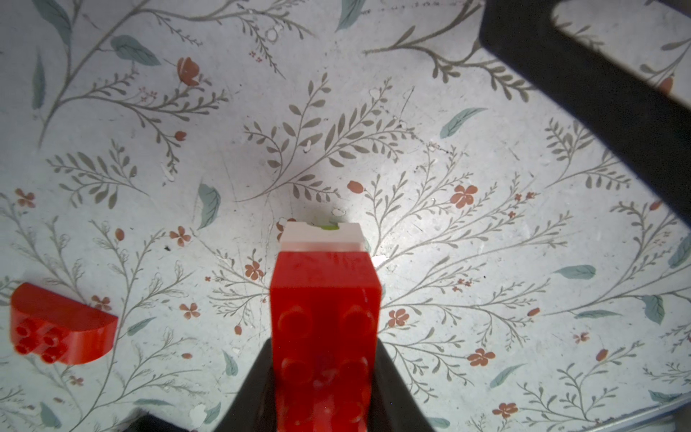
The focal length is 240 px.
- Work out how far the loose red brick @ (x=62, y=324) is from the camera's viewpoint. Measure in cm.
- 15.5 centimetres.
- Work out how far the tabletop @ (x=486, y=261) is from the camera's viewpoint. Measure in cm.
- 14.7 centimetres.
- Work out how far the spot at (x=64, y=261) is from the camera's viewpoint. Measure in cm.
- 15.6 centimetres.
- Work out how far the spot at (x=356, y=382) is from the camera's viewpoint. Measure in cm.
- 7.6 centimetres.
